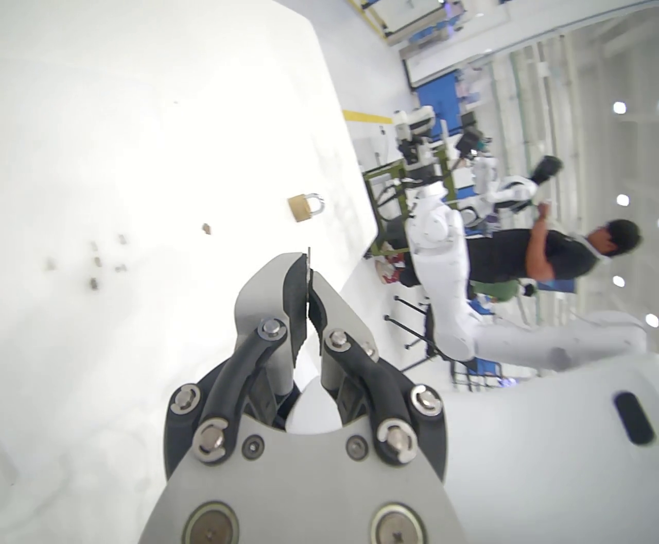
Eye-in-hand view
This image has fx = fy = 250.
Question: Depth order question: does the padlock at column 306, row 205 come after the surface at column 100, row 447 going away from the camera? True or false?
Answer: true

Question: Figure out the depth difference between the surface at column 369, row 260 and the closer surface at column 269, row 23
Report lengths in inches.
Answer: 76.8 inches

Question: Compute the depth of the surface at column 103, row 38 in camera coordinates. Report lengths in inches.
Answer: 8.4 inches

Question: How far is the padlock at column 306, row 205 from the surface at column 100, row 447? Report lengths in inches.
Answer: 15.3 inches

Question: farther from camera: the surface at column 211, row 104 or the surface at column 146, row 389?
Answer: the surface at column 211, row 104

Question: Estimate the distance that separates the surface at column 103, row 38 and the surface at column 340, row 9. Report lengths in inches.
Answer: 142.6 inches

